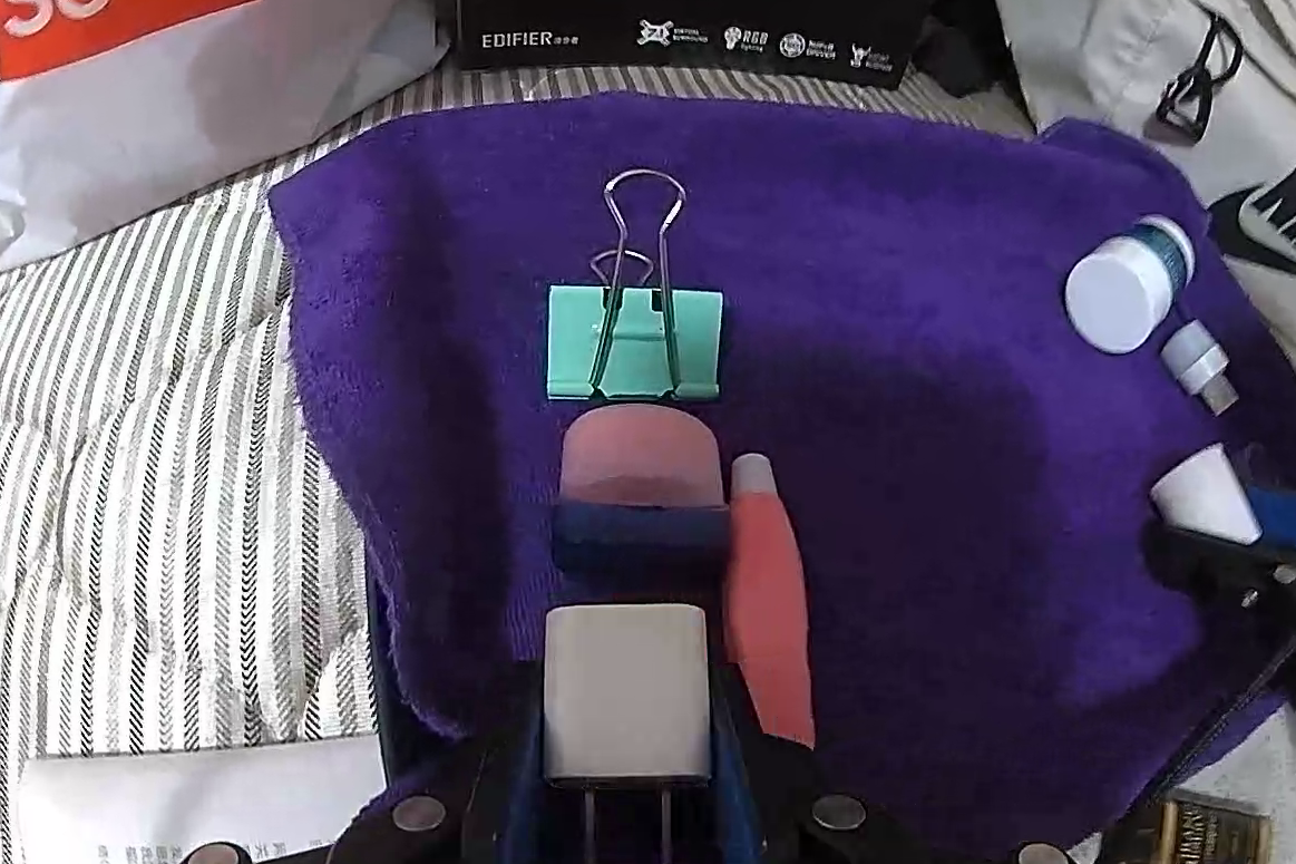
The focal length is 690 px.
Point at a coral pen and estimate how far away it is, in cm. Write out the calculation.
Location: (768, 598)
Edges: (724, 603), (804, 598)
Span in pixels = sqrt((804 - 724)**2 + (603 - 598)**2) = 80 px
Physical span ~ 1.6 cm
Distance from the camera = focal length * physical span / span in pixels = 690 * 1.6 / 80 = 13.8 cm
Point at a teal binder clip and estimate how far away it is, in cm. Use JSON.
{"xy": [620, 340], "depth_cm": 15.7}
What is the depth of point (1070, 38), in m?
0.21
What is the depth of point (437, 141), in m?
0.16
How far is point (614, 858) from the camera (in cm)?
11.6
